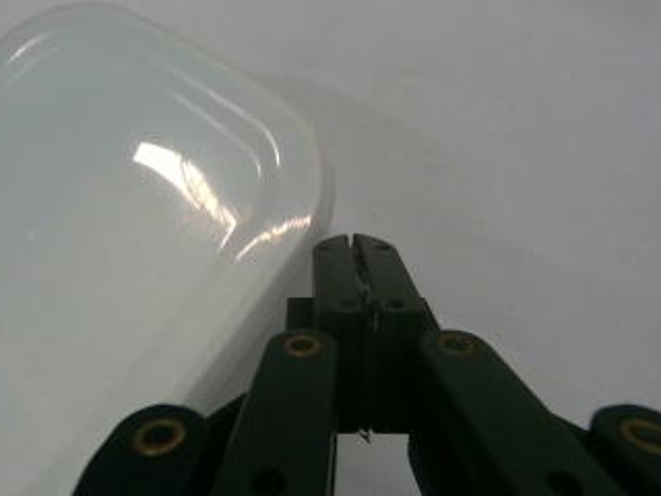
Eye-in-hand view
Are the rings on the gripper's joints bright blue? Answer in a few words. No, they're gold or brass-coloured.
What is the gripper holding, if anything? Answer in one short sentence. The gripper's jaws are closed together and don't appear to be holding anything.
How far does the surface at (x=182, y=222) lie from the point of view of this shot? 18.0cm
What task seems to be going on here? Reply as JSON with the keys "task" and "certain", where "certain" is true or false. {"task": "possibly moving the gripper near a translucent plastic container or lid", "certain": false}
